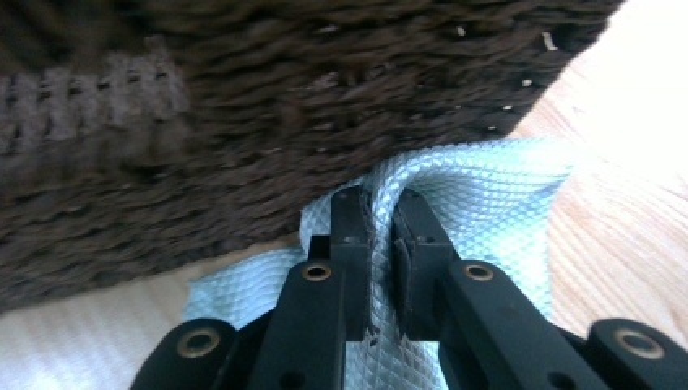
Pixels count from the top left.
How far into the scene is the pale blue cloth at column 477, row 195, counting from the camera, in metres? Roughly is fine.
0.10 metres

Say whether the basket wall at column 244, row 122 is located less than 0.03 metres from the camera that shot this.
no

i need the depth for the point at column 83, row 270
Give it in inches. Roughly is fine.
4 inches

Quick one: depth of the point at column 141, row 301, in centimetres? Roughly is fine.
12 centimetres

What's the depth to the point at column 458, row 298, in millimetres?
65 millimetres

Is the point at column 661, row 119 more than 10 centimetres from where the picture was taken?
yes

